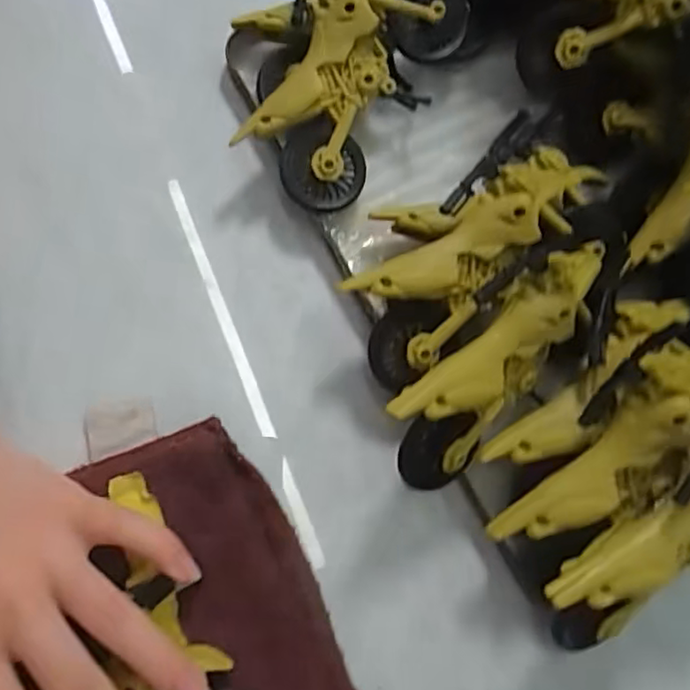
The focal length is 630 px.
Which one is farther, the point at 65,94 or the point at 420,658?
the point at 65,94

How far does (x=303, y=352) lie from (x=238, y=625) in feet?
0.380

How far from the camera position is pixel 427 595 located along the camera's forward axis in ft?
0.882

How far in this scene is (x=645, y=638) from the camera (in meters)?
0.285

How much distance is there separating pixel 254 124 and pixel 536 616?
23.7 cm

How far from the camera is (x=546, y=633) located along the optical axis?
27.4 centimetres

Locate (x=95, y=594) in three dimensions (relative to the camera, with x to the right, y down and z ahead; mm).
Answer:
(-89, 88, 217)

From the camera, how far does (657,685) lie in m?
0.281

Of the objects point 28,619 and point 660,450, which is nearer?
point 28,619

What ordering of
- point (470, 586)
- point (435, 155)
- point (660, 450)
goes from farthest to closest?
1. point (435, 155)
2. point (470, 586)
3. point (660, 450)

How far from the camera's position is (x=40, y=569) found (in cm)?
21.4

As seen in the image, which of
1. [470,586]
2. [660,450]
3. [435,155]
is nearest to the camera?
[660,450]

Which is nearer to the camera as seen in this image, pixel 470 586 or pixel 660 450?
pixel 660 450

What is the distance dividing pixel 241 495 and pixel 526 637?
0.130 meters

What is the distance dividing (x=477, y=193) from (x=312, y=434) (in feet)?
0.405

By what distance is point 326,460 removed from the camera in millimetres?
278

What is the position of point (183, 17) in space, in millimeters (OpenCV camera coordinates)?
(-86, -174, 318)

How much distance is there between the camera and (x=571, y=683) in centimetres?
27.4

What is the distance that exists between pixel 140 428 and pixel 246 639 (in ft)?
0.309

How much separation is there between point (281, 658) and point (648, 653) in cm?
15.3

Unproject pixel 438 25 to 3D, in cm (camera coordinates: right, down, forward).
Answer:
(4.3, -15.3, 30.3)

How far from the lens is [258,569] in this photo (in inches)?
9.90

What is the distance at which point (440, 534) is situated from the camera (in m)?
0.275
